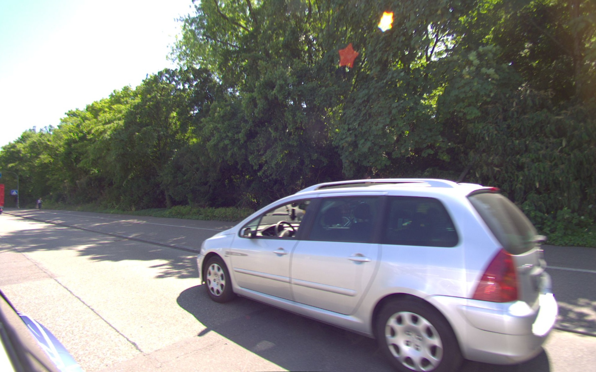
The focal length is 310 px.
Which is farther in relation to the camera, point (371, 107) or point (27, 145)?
point (27, 145)

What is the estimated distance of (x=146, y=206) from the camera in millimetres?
20545

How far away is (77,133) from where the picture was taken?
3417 cm

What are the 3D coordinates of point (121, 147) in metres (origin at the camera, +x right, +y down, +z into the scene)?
(-12.44, -2.65, 22.43)

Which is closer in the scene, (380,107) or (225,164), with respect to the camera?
(380,107)

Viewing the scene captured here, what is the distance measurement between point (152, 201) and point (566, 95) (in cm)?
2276

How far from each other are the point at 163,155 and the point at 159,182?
2556mm

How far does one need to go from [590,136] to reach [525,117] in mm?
1323

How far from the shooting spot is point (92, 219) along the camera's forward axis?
14.7m

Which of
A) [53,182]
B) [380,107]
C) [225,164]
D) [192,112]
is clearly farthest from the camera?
[53,182]

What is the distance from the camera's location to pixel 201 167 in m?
17.6

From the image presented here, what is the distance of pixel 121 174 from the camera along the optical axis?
91.6 feet

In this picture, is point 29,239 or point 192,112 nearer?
point 29,239

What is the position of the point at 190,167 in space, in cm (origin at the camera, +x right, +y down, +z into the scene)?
(-628, -106, 1896)

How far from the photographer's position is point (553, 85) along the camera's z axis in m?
7.67

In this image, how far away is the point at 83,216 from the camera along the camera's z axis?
16252 millimetres

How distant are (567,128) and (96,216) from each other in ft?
63.1

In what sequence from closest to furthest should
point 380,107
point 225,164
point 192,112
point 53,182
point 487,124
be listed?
point 487,124 → point 380,107 → point 225,164 → point 192,112 → point 53,182

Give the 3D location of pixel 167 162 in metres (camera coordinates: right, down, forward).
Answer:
(-8.18, -1.44, 20.17)

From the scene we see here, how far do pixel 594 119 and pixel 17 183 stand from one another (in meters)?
70.1

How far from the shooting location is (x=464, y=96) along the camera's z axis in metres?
7.95

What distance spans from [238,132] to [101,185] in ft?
85.7

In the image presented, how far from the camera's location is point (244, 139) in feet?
47.0
